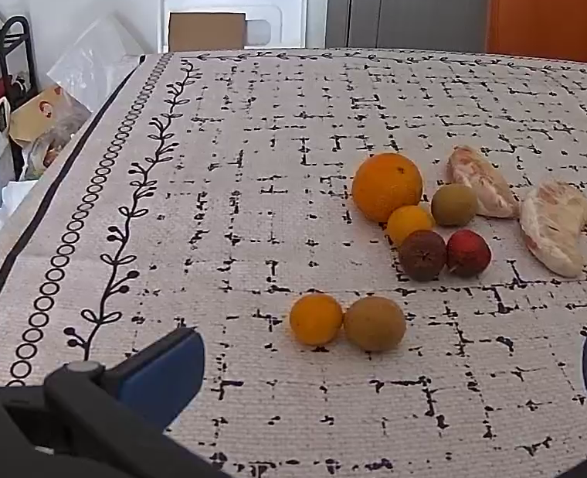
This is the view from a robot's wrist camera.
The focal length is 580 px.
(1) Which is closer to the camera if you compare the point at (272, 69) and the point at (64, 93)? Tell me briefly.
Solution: The closer one is the point at (272, 69).
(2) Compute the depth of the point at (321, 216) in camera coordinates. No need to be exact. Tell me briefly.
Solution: Looks like 34 cm.
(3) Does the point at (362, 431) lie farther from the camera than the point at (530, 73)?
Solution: Nope
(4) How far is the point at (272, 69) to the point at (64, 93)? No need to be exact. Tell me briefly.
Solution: 136 cm or so.
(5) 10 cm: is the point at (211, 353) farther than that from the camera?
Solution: Yep
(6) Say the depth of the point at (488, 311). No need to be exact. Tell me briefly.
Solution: 28 cm or so.
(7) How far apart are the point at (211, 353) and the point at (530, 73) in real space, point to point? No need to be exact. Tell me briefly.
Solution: Around 47 cm.
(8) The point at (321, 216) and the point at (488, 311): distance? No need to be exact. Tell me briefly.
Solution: Approximately 11 cm.
